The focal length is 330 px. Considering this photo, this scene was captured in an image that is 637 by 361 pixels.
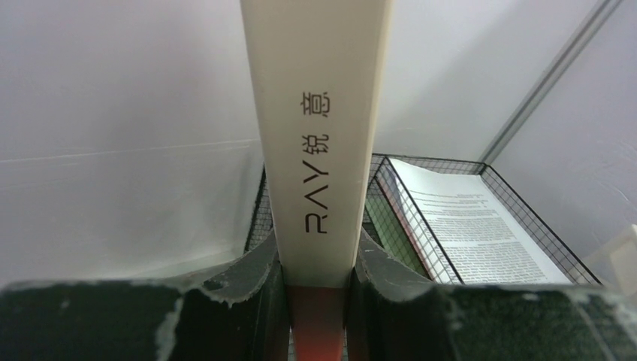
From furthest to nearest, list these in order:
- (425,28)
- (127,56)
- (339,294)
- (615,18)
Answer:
(615,18)
(425,28)
(127,56)
(339,294)

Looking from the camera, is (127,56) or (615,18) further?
(615,18)

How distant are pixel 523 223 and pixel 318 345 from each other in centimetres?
51.3

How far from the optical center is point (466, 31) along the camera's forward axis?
1.713ft

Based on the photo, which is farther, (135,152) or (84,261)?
(84,261)

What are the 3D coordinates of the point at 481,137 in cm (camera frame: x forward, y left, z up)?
(79.1, -38.7, 10.8)

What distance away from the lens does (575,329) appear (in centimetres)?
3.1

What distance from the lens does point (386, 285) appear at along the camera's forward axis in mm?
73

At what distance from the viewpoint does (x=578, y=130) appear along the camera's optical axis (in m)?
0.725

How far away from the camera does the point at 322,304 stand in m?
0.101

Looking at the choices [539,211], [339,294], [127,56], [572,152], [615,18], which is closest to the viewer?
[339,294]

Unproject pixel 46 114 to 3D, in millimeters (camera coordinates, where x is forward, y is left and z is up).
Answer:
(304, 262, 63)

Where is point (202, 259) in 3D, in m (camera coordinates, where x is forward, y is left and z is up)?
(0.557, 0.209, -0.133)

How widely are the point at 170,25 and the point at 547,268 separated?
0.560 metres

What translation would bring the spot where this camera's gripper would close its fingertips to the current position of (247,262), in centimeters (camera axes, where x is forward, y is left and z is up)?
(-5.9, 1.9, -0.4)

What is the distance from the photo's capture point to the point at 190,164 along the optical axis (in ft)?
1.393

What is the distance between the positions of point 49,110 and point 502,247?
569 mm

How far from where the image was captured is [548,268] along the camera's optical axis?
0.459 metres

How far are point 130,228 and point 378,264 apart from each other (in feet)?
1.488

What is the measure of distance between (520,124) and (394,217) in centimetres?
55.5

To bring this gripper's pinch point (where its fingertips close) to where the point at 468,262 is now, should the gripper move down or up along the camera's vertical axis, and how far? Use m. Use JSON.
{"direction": "down", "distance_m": 0.089}

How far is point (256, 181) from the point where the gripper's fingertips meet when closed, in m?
0.372

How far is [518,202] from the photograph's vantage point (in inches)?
20.77

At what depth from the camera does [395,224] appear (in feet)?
1.537

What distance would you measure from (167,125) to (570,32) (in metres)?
0.790

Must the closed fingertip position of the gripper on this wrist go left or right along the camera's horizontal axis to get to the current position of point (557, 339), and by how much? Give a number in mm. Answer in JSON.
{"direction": "right", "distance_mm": 24}

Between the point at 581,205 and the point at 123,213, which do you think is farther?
the point at 581,205
